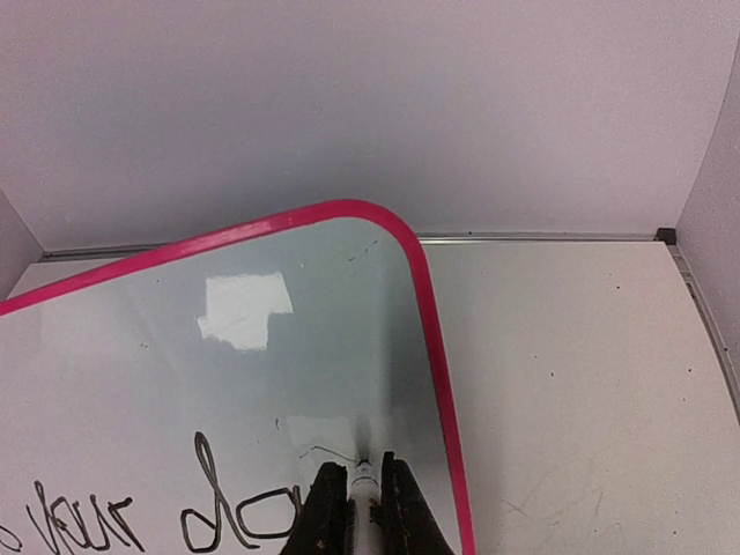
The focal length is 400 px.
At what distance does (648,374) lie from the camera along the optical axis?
31.6 centimetres

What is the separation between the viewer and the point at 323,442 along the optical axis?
0.132 meters

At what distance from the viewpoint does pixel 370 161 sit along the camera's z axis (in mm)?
454

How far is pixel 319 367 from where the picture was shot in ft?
0.419

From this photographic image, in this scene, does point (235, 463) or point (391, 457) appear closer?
point (391, 457)

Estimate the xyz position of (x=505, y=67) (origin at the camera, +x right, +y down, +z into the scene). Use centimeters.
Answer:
(14.5, -21.3, 34.5)

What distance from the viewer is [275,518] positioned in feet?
0.448

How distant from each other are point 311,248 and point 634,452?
33.5 cm

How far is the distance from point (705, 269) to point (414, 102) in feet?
1.367

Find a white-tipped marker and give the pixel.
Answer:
(367, 473)

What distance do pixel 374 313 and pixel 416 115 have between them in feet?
1.108

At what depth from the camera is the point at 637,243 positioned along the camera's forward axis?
431mm

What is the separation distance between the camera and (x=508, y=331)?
15.03 inches

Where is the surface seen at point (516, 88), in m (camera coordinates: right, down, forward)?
(0.159, -0.197, 0.360)

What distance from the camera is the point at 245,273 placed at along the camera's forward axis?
122 mm

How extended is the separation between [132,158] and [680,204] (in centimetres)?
76.4

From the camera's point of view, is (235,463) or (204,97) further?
(204,97)

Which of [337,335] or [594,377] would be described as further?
[594,377]
